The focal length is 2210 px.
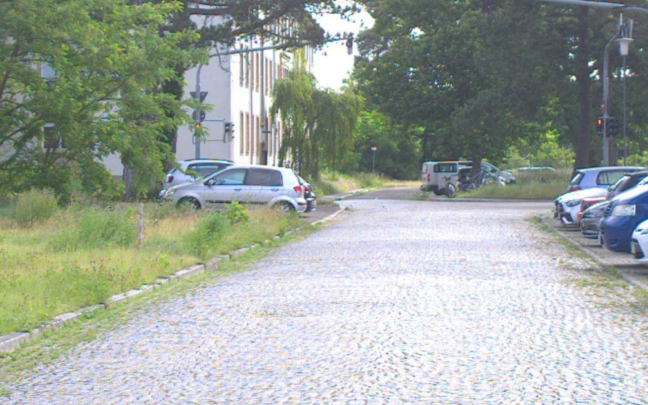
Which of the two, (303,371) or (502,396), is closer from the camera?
(502,396)

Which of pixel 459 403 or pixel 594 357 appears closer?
pixel 459 403

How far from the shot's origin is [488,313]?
22003mm

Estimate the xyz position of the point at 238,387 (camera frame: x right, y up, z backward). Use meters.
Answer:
(-0.58, -1.24, -14.90)

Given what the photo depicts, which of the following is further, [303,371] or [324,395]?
[303,371]

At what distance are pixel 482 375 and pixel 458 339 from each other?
304cm

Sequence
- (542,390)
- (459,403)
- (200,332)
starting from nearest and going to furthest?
1. (459,403)
2. (542,390)
3. (200,332)

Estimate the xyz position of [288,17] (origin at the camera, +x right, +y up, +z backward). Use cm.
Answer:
(-123, 629, -7573)

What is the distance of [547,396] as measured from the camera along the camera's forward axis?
45.4 feet

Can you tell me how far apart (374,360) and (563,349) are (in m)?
2.03

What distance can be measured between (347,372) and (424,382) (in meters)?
1.17

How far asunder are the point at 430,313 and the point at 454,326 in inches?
81.1

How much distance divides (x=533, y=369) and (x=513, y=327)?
415cm

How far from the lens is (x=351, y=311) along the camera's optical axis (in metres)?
23.1

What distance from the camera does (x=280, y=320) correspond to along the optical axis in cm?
2104

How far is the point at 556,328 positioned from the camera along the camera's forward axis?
2011 cm

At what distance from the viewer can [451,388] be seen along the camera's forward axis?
46.9 feet

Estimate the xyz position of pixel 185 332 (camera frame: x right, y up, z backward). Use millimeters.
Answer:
(-1267, -1189, -20241)

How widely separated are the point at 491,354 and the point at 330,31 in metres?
58.5

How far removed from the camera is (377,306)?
2295 cm

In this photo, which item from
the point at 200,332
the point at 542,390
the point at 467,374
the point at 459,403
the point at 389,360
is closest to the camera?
the point at 459,403

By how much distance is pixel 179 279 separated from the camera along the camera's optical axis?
94.4ft

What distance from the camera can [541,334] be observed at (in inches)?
761
